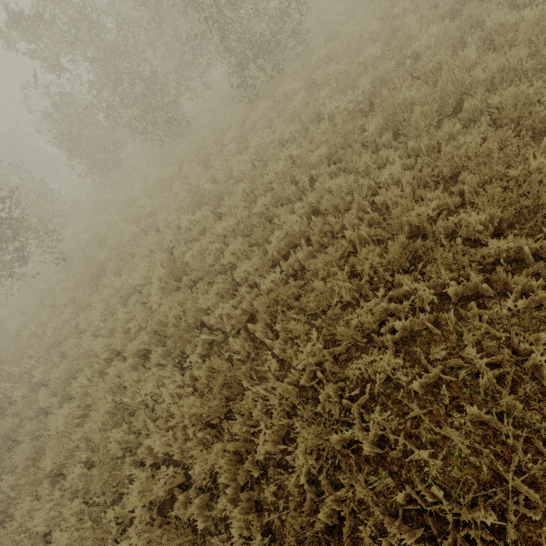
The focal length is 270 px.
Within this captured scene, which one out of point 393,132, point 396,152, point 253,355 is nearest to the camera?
point 253,355

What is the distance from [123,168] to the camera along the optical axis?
50.6ft

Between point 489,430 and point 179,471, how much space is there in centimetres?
404

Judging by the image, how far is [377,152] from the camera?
566 cm

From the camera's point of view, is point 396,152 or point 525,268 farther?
point 396,152

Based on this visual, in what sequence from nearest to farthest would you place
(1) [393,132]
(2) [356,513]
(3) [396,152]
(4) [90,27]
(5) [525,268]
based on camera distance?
(2) [356,513] → (5) [525,268] → (3) [396,152] → (1) [393,132] → (4) [90,27]

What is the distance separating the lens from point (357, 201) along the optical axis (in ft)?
16.0

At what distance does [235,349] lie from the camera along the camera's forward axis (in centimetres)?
492

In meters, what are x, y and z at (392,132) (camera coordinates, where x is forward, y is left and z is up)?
(5.77, -2.53, 2.96)

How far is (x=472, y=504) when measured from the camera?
2.56m

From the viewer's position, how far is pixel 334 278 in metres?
4.18

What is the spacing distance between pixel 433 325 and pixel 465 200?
2060 mm

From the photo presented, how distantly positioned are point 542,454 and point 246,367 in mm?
3537

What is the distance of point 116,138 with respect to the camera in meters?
14.8

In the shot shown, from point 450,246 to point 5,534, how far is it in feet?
31.6

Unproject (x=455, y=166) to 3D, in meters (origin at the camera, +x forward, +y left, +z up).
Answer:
(4.27, -2.85, 1.66)

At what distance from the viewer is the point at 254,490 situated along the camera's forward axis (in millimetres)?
3615

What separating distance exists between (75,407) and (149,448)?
3.41 m

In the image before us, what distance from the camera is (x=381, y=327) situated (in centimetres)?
383

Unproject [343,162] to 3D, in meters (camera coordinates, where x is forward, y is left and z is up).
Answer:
(5.65, -1.46, 2.29)

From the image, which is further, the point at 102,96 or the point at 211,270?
the point at 102,96

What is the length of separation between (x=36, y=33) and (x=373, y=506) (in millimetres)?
15351
